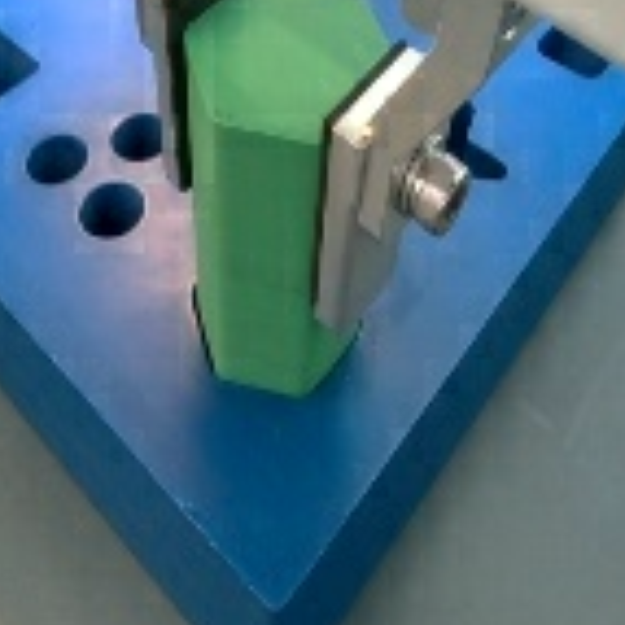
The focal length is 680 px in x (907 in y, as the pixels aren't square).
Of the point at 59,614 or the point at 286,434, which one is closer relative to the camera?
the point at 286,434

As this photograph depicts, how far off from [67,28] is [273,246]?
15.1 centimetres

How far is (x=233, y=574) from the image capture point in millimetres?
140

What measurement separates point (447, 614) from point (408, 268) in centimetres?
7.2

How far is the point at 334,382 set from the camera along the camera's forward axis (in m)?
0.17

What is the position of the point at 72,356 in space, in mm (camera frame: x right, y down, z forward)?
(-60, 8, 164)

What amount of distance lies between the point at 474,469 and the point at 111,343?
115 mm

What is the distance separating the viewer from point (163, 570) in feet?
0.58

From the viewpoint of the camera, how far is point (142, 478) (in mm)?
154

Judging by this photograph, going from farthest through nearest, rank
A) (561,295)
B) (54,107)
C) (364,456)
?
(561,295), (54,107), (364,456)

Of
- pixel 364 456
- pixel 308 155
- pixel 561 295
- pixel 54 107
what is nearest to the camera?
pixel 308 155

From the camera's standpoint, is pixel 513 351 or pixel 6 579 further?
pixel 513 351

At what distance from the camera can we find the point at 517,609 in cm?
19.2

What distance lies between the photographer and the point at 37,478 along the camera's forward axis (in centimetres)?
20.2

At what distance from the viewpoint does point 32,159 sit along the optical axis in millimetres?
205

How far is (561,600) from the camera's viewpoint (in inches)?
7.64

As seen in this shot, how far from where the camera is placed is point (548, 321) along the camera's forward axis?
0.816ft

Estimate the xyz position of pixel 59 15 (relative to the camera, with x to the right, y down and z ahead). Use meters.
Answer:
(-0.093, -0.082, 0.245)

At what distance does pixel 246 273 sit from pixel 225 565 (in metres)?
0.05

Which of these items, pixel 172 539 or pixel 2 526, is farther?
pixel 2 526

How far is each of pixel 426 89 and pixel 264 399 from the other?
0.07m

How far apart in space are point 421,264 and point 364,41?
0.223ft

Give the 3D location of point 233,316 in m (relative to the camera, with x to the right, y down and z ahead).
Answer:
(-0.017, 0.001, 0.147)
